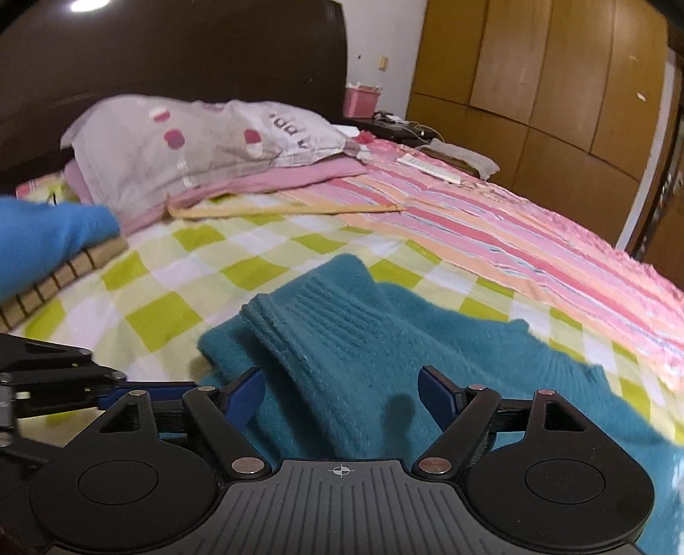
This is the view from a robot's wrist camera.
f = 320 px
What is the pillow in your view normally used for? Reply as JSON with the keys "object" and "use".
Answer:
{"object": "pillow", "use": "supporting the head while sleeping or resting"}
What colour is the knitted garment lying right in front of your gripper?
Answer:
Teal blue
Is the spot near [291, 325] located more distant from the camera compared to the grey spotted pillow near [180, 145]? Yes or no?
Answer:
No
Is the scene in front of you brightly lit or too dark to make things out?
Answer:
Brightly lit
